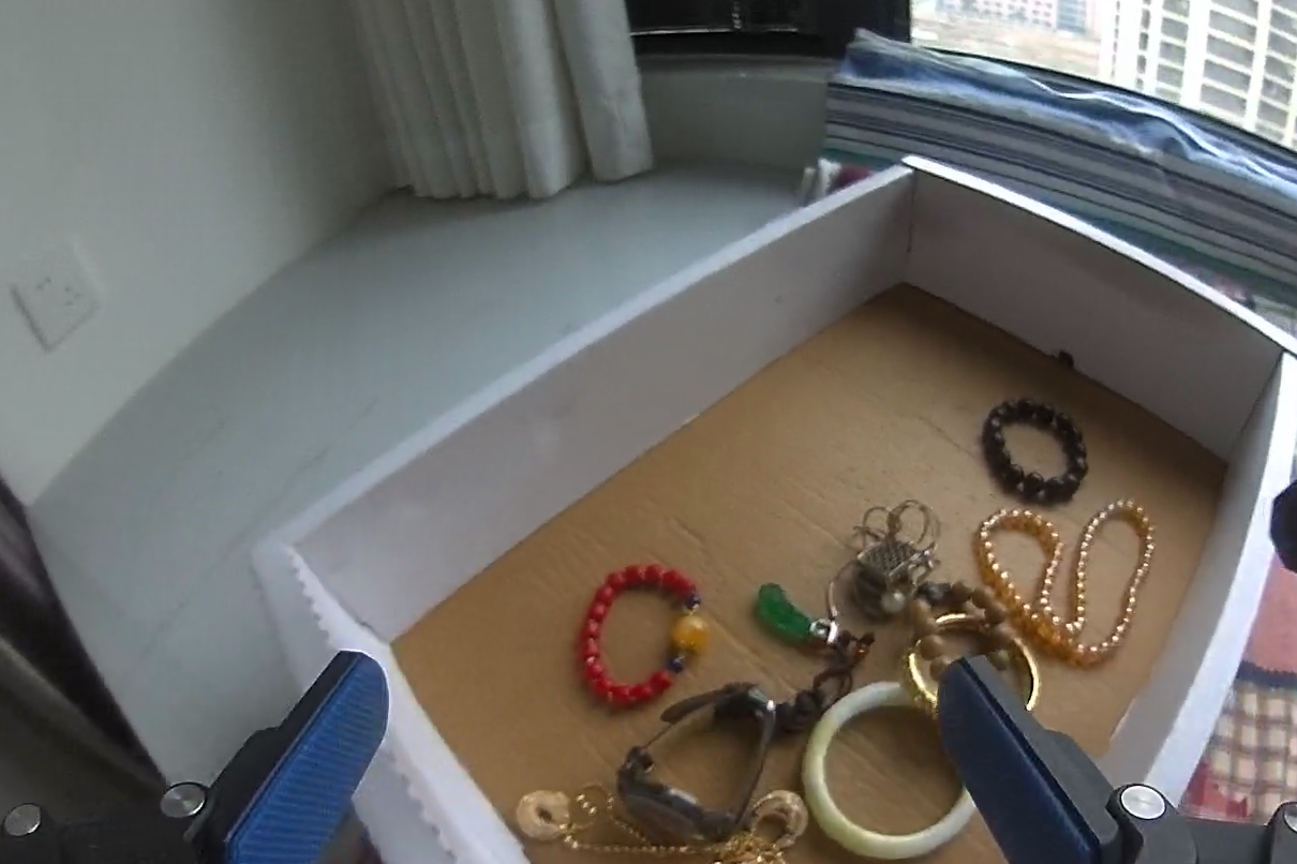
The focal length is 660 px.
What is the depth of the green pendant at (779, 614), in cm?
31.1
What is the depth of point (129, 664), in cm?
33.6
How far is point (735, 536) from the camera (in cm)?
34.0
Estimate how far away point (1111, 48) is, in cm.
50.2
